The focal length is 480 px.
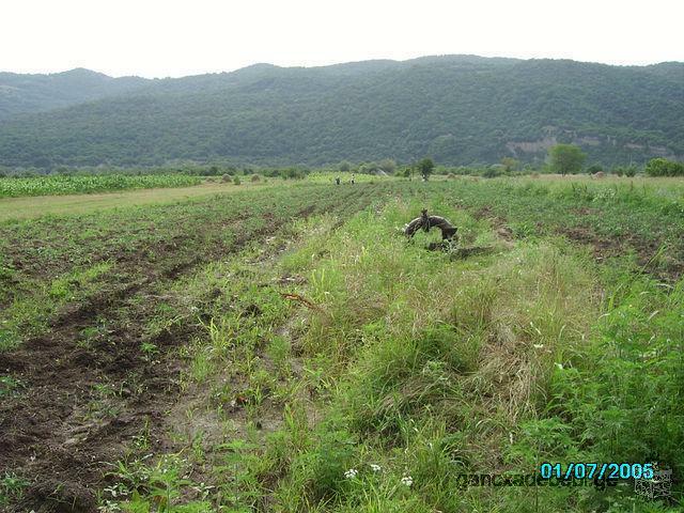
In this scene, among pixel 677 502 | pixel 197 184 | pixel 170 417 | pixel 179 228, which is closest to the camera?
pixel 677 502

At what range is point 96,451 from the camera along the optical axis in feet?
10.4

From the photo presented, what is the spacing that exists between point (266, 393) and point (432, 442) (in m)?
1.68

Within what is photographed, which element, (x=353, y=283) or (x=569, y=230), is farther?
(x=569, y=230)

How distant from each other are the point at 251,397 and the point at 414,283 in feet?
7.66

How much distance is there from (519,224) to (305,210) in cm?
937

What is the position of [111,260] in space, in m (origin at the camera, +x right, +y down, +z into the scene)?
(-4.15, 0.07, 8.70)

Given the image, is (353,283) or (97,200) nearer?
(353,283)

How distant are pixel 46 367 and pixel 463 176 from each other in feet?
197

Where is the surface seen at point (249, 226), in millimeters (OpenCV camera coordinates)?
(-2647, -872, 13828)

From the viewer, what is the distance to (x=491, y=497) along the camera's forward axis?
2.65m

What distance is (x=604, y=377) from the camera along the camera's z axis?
3.07 metres

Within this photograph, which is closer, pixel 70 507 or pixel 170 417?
pixel 70 507

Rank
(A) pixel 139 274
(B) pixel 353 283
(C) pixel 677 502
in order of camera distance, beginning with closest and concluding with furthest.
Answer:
(C) pixel 677 502, (B) pixel 353 283, (A) pixel 139 274

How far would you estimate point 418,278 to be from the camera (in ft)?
18.7

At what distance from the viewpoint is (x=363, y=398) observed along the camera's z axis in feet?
11.9

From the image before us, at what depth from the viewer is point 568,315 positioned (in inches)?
165

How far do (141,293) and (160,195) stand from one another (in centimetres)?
2270

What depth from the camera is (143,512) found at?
238 centimetres

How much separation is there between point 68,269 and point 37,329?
315cm

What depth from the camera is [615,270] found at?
20.3 ft

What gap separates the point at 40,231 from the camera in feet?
38.4

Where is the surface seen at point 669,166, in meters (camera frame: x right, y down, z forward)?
(23.13, -6.38, 34.09)
